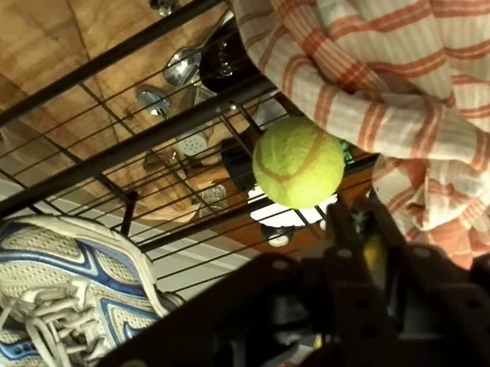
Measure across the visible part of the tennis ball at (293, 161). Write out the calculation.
Real size ≈ 6.0 cm
Edge pixels: (259, 139), (335, 189)
Size in the image = √((335 − 259)² + (189 − 139)²) = 91 px
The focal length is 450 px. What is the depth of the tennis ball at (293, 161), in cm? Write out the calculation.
Depth = focal length × real size ÷ size in the image = 450 × 6.0 ÷ 91 = 29.7 cm
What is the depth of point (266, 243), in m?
0.956
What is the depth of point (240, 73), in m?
0.627
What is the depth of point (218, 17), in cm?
58.3
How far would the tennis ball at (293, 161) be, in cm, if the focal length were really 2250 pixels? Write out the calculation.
Depth = focal length × real size ÷ size in the image = 2250 × 6.0 ÷ 91 = 148.4 cm
